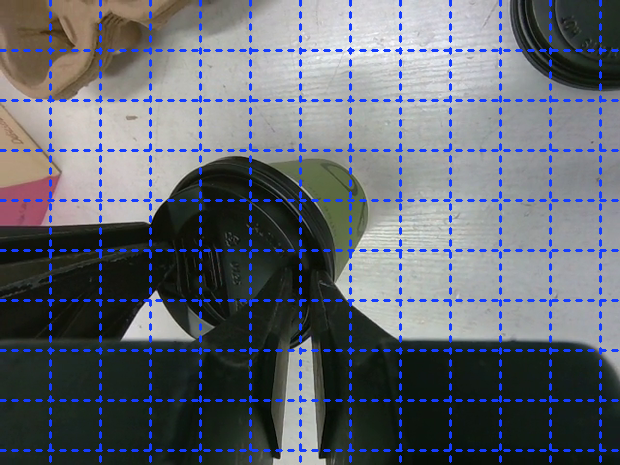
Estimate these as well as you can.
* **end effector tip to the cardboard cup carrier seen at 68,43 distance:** 27.6 centimeters
